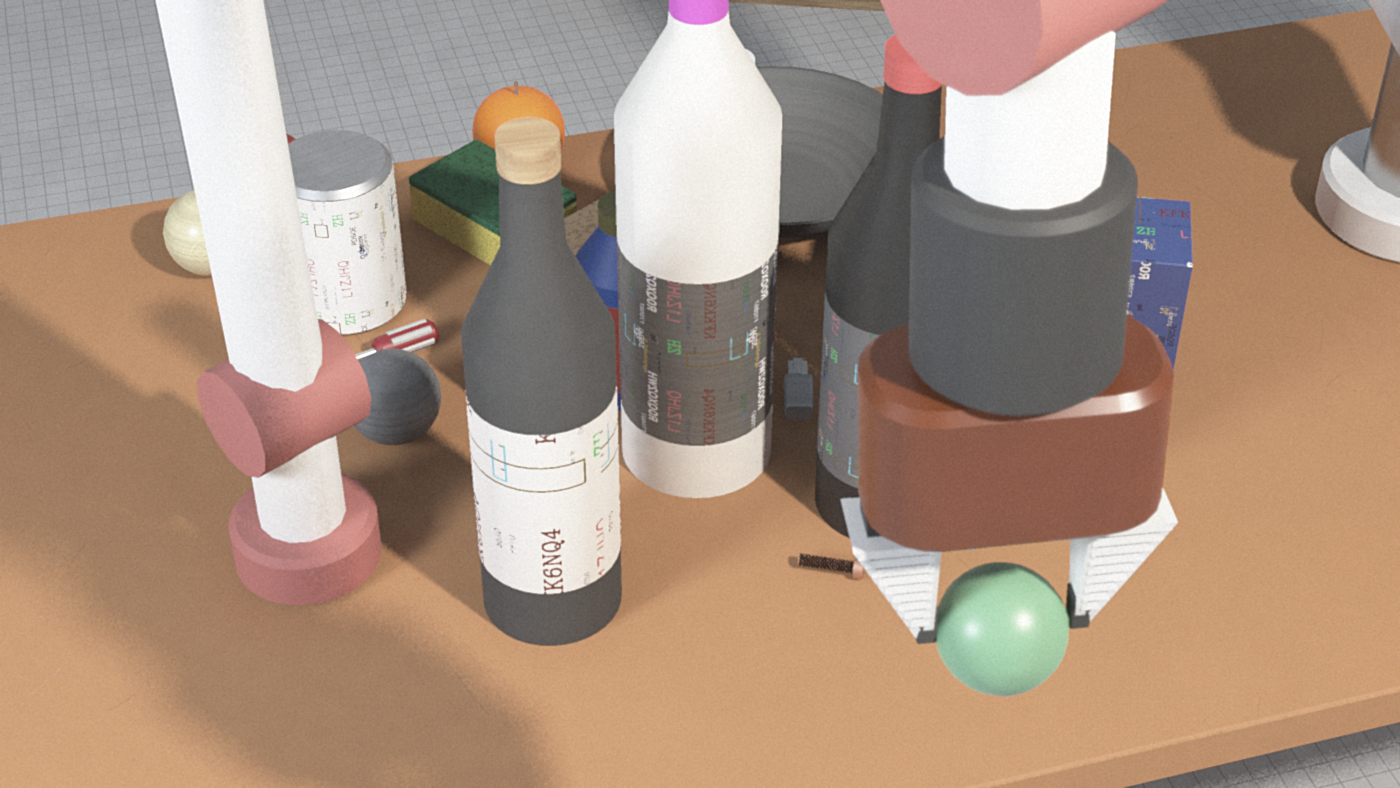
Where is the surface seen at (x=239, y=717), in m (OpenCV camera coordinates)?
(-0.238, 0.167, 1.142)

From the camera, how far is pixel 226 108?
102.2 cm

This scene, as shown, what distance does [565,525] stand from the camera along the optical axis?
1127 mm

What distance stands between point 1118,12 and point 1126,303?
104 millimetres

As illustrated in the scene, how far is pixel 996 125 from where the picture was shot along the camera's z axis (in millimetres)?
629

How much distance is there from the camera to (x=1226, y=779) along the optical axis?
6.213 feet

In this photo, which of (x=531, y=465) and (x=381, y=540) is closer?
(x=531, y=465)

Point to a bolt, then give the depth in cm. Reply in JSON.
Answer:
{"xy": [832, 564], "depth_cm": 121.9}

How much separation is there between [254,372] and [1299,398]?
63.1cm

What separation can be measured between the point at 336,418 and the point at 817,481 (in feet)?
0.917

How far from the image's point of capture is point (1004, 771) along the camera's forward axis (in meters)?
1.117

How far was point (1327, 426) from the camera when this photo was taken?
1.321 m

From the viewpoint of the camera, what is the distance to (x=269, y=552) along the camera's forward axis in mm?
1186

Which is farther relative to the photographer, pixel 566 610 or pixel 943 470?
pixel 566 610

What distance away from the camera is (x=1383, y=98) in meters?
1.424

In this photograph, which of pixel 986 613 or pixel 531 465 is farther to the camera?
pixel 531 465

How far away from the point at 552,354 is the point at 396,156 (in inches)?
63.00

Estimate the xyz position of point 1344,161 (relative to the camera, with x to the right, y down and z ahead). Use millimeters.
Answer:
(430, -155, 1474)

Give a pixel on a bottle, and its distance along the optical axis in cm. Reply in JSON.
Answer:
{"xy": [542, 412], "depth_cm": 107.5}
